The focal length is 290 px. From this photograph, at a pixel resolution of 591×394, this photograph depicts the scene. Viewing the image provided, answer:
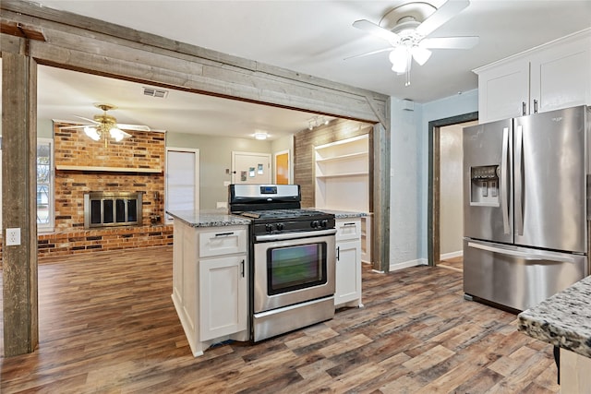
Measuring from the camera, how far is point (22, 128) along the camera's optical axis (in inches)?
78.5

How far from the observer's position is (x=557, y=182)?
2383 millimetres

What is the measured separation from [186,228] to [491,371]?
233cm

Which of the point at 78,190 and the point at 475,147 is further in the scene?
the point at 78,190

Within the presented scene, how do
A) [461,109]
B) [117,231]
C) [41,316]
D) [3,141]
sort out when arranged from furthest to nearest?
1. [117,231]
2. [461,109]
3. [41,316]
4. [3,141]

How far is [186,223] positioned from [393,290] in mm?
2433

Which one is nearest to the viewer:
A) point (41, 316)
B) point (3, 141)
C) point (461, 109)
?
point (3, 141)

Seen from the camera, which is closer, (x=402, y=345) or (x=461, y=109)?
(x=402, y=345)

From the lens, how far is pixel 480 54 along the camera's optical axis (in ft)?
9.39

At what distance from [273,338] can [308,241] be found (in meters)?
0.81

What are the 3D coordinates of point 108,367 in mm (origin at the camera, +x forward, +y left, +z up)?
(1908, 1227, -1121)

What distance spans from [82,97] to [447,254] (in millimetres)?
6052

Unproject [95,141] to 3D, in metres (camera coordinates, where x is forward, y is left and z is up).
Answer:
(5.71, 3.93, 1.09)

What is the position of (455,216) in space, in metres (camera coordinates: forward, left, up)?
(4.97, -2.74, -0.33)

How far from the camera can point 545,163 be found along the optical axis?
2.44 m

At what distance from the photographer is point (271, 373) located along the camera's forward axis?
1.86 m

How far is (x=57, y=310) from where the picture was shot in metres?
2.76

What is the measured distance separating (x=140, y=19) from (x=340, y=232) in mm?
2426

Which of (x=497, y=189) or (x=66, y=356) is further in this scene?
(x=497, y=189)

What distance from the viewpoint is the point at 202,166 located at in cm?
676

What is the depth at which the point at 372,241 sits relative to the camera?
4359mm

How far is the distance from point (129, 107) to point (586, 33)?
5.45m

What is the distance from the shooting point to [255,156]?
7355mm
